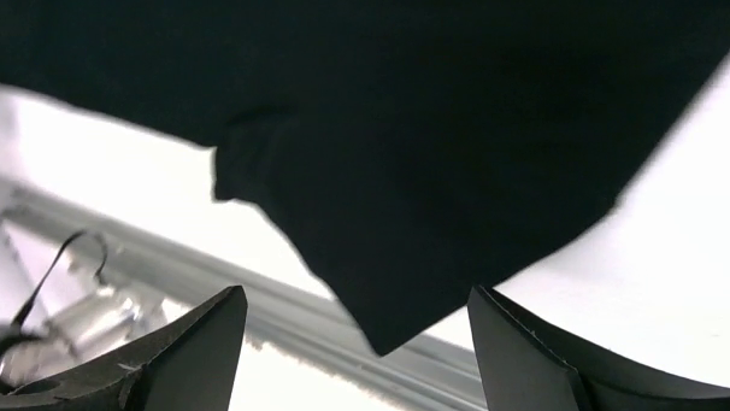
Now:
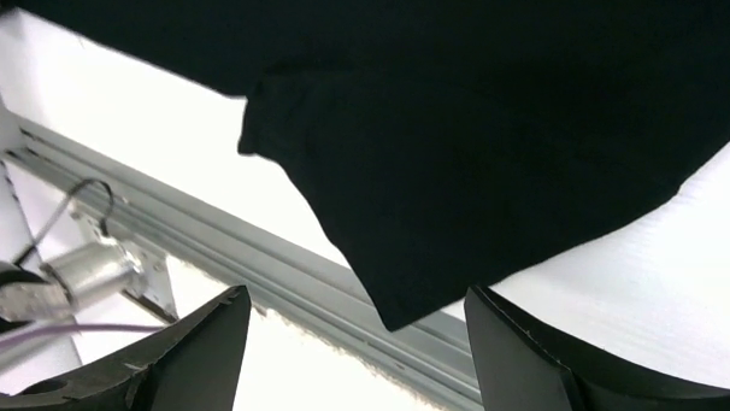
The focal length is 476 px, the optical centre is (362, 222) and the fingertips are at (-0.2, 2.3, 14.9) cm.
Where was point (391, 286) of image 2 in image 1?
[376, 311]
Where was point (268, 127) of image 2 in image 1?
[236, 171]
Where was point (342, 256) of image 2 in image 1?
[326, 288]
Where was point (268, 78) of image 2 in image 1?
[231, 127]
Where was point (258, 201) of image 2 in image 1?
[242, 244]
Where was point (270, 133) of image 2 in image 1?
[240, 176]
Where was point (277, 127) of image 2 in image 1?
[246, 170]
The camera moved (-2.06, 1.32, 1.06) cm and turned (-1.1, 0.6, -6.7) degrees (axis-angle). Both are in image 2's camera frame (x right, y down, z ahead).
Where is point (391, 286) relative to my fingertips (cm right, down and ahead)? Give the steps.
In image 1: (376, 311)
Lens distortion: small
With the camera's turn undone = (376, 311) rotated by (1.1, -0.6, 6.7) degrees = (361, 302)
Shift in x = 361 - 391 = -30 px
Pixels from centre = 361 - 362 = -1 px
Depth = (focal length · move right - pixels from centre · move ahead) / shift = (476 · (-2.06) - (-1) · 1.06) / (-30) = (-980.56 - (-1.06)) / (-30) = -979.5 / (-30) = 32.6 cm
Right of the camera = (x - centre x) · depth / focal length = (391 - 362) · 32.6 / 476 = 2.0 cm
Down from the camera = (y - centre y) · depth / focal length = (286 - 222) · 32.6 / 476 = 4.4 cm
From the fingertips = (right, down, depth) - fingertips = (2.0, 4.4, 32.6) - (-0.2, 2.3, 14.9) = (2.2, 2.1, 17.7) cm
If I closed now, would that point be between the fingertips? no
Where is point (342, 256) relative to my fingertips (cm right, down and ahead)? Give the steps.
In image 1: (326, 288)
Lens distortion: small
With the camera's turn undone = (326, 288) rotated by (1.1, -0.6, 6.7) degrees = (314, 274)
Shift in x = 314 - 342 = -28 px
Pixels from centre = 314 - 362 = -48 px
Depth = (focal length · move right - pixels from centre · move ahead) / shift = (476 · (-2.06) - (-48) · 1.06) / (-28) = (-980.56 - (-50.88)) / (-28) = -929.68 / (-28) = 33.2 cm
Right of the camera = (x - centre x) · depth / focal length = (342 - 362) · 33.2 / 476 = -1.4 cm
Down from the camera = (y - centre y) · depth / focal length = (256 - 222) · 33.2 / 476 = 2.4 cm
From the fingertips = (right, down, depth) - fingertips = (-1.4, 2.4, 33.2) - (-0.2, 2.3, 14.9) = (-1.2, 0.1, 18.3) cm
If I closed now, would that point be between the fingertips? no
